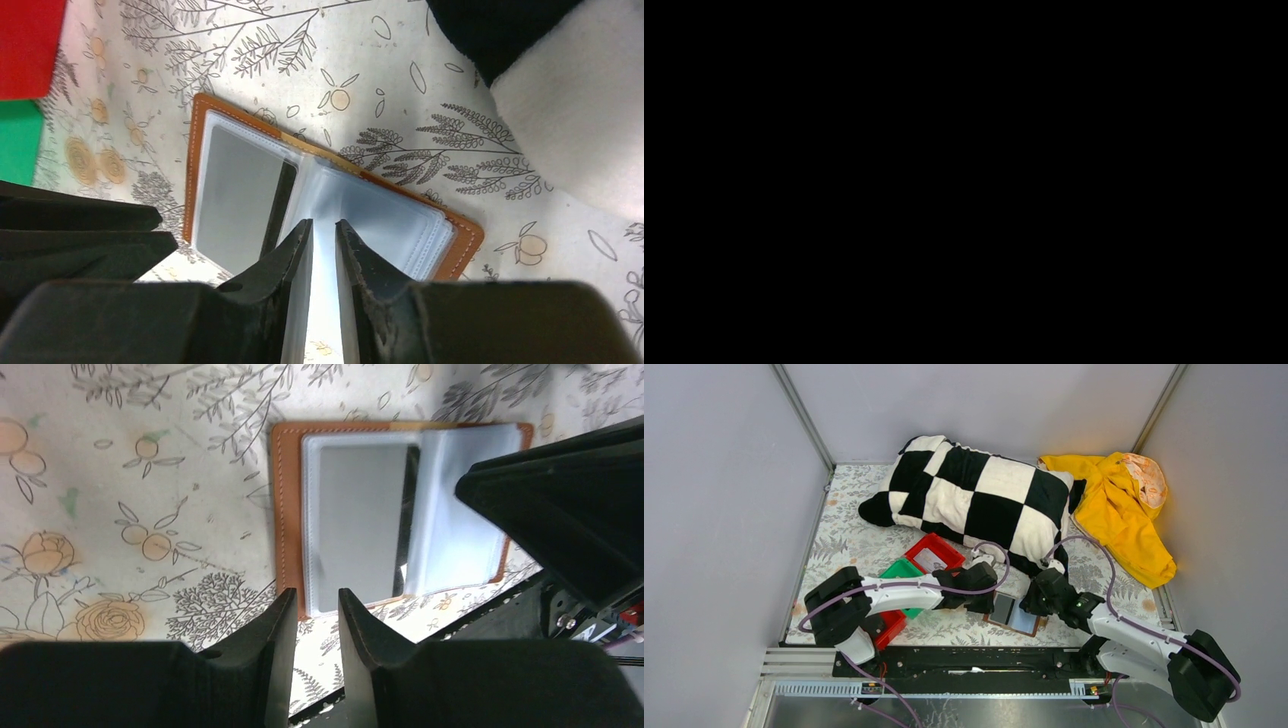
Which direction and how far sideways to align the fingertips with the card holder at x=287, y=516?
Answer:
left by 15 mm
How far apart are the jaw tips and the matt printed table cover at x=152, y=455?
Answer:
about 89 mm
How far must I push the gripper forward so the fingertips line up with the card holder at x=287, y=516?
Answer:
about 31 mm
